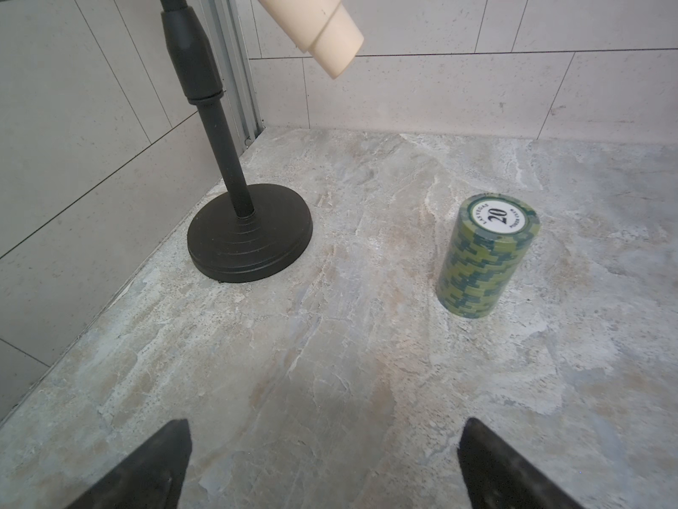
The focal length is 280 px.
**Question:** Tell me how far into the scene the point at (381, 91) sits, measured from the camera.
**Answer:** About 38.1 cm

**Question:** What depth would a depth sensor at the camera report for the point at (407, 306)?
**Answer:** About 20.2 cm

**Question:** How far back from the lens is the point at (411, 439)?
**Answer:** About 14.8 cm

**Question:** For my depth test, please say which of the point at (475, 439) and the point at (539, 244) is the farther object.
**Answer:** The point at (539, 244)

**Question:** What is the Euclidean distance between the point at (381, 91) and the point at (411, 439)?
**Answer:** About 37.1 cm

**Question:** Camera-to-point at (8, 372) range?
**Answer:** About 20.3 cm

**Question:** How far away does the point at (66, 53) sit from the point where this was shot?
**Answer:** About 22.3 cm

**Question:** how far apart the point at (475, 439) and the point at (66, 53)
**Answer:** About 35.7 cm

